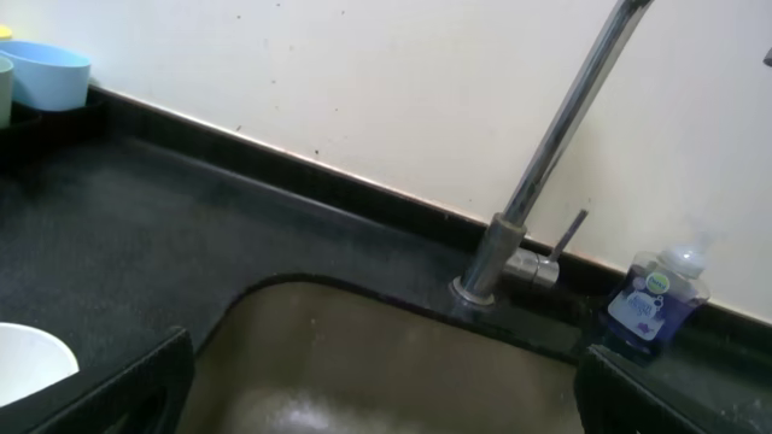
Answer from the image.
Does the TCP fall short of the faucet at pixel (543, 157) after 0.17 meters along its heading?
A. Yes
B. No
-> A
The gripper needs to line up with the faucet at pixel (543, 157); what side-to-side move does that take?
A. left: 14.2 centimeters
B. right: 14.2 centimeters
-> B
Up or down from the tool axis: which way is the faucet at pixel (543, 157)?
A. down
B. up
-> A
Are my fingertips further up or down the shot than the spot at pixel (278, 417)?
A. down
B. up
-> B
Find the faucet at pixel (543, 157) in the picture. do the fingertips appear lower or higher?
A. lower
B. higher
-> A
